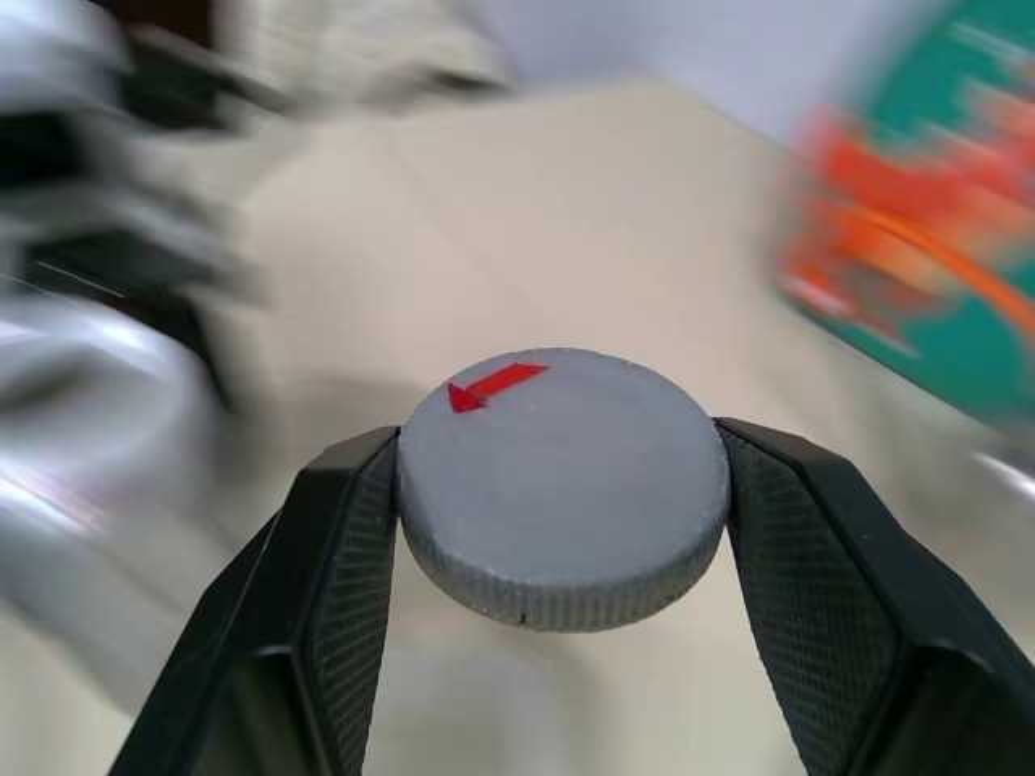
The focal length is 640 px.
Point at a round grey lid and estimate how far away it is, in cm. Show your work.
Position in the image: (561, 487)
Endpoints: (398, 489), (728, 489)
Size in the image = 728 - 398 = 330 px
True size: about 4.6 cm
Depth = focal length * true size / size in the image = 640 * 4.6 / 330 = 8.9 cm
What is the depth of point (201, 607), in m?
0.063
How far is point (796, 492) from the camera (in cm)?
7.4
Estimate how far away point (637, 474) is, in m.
0.091
